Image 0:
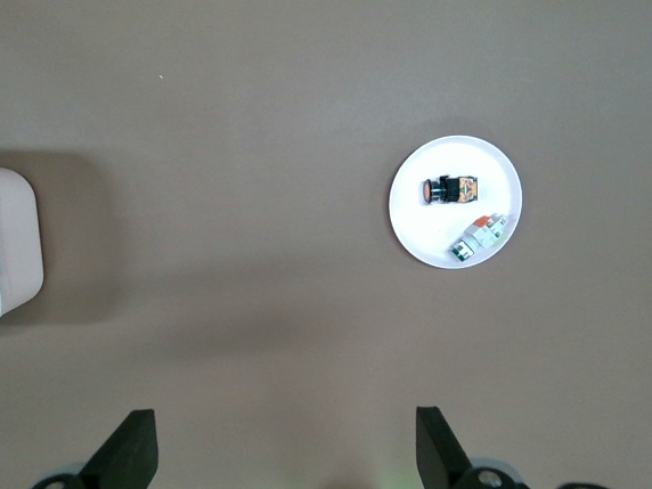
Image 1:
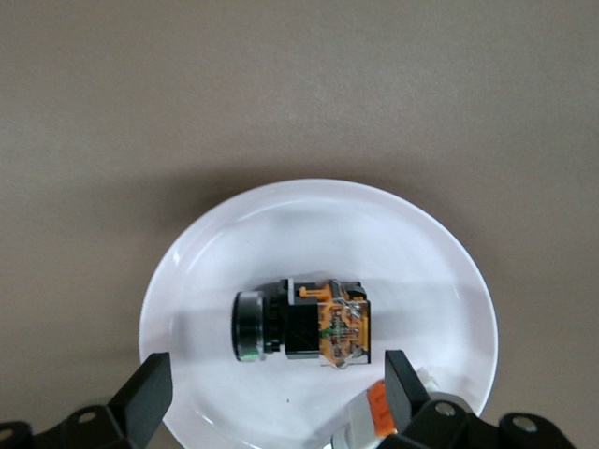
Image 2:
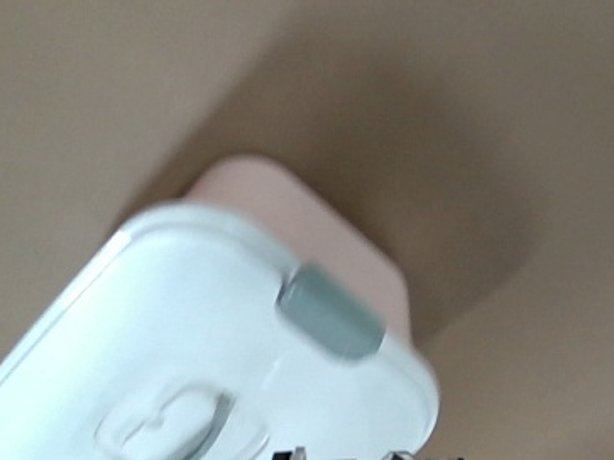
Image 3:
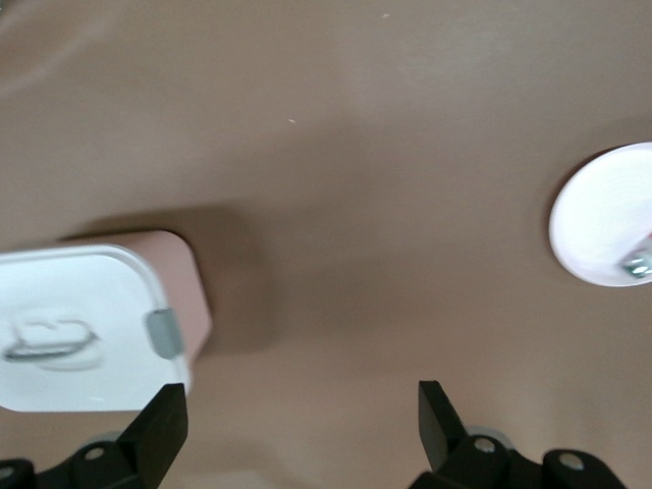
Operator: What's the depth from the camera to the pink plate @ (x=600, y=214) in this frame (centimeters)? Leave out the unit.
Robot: 50.0
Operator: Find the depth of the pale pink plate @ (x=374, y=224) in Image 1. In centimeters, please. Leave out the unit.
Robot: 18.8
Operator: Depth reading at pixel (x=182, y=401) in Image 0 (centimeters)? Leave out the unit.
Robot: 67.7
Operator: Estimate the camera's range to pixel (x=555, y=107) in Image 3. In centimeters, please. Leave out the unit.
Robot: 47.1
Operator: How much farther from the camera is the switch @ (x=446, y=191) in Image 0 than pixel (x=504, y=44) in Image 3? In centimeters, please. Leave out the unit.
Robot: 15.5
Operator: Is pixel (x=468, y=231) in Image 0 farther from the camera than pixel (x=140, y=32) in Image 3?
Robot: yes
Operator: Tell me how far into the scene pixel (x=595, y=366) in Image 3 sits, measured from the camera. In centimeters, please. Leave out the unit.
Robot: 58.0
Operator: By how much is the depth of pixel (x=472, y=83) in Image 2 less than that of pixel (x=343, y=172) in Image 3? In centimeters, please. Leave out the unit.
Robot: 8.6
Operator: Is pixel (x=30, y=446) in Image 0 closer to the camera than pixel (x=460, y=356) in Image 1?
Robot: no
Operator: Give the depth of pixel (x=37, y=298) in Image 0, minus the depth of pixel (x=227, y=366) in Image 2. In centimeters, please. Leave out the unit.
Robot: 24.4
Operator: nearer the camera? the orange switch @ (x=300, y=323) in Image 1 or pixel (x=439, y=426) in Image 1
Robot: pixel (x=439, y=426) in Image 1
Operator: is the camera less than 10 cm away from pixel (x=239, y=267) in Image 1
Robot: no
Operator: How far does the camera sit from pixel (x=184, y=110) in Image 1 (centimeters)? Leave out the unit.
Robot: 18.5
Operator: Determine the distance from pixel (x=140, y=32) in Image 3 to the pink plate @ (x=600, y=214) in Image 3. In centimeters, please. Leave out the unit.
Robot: 64.0
